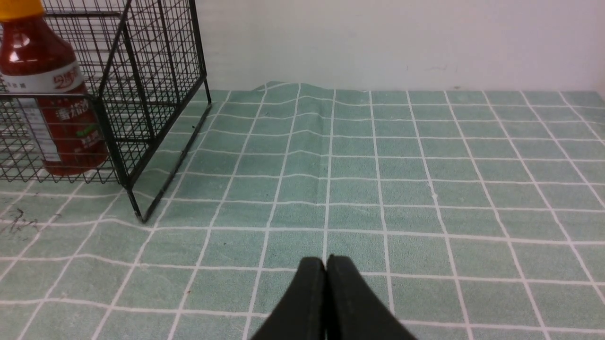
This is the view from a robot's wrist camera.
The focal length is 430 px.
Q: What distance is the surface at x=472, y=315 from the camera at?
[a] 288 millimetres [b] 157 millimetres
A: a
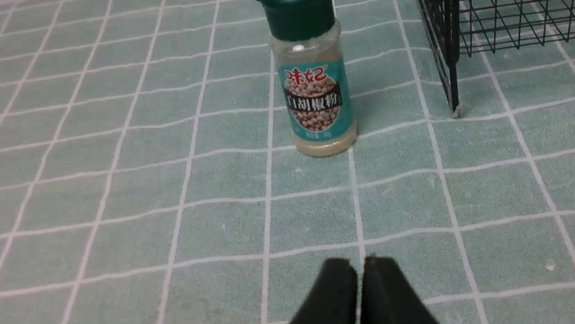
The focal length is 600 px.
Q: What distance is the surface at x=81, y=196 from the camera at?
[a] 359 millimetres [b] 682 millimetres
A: a
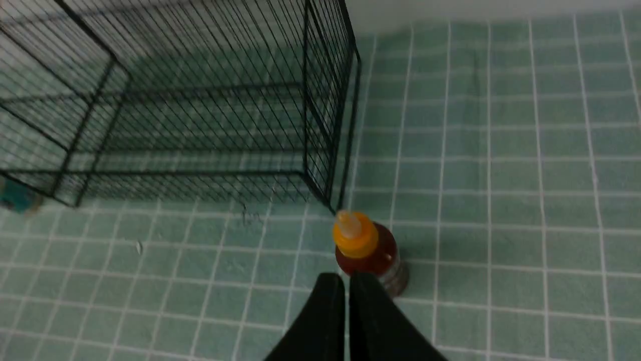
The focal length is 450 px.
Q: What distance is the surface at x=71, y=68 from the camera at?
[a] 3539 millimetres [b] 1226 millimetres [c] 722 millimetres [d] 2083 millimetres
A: c
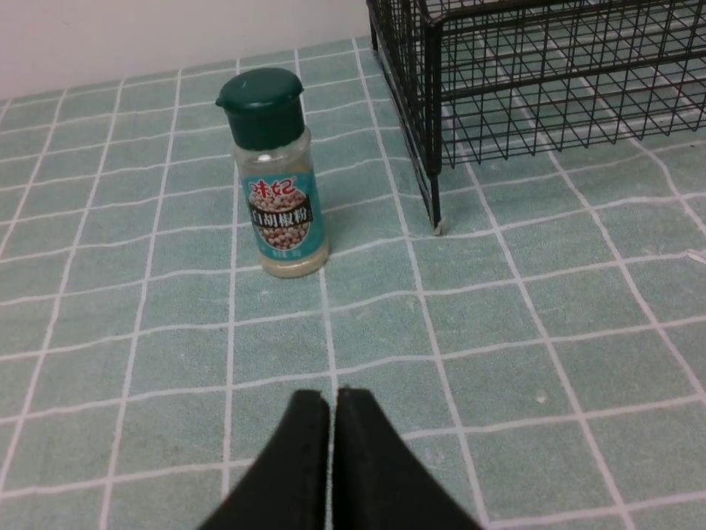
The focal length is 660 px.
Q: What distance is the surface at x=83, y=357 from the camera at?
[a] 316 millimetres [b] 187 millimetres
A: a
